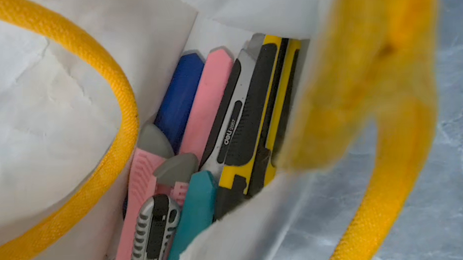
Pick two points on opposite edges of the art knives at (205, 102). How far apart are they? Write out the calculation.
Physical span ≈ 6.0 cm
Edges: (189, 152), (224, 47)
Span in pixels = √((224 - 189)² + (152 - 47)²) = 111 px
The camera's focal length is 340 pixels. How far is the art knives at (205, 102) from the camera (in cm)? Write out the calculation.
Depth = focal length · physical span / span in pixels = 340 · 6.0 / 111 = 18.4 cm
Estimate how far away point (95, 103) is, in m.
0.17
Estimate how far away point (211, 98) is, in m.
0.19
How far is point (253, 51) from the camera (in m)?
0.18
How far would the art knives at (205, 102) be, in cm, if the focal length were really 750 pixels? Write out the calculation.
Depth = focal length · physical span / span in pixels = 750 · 6.0 / 111 = 40.5 cm
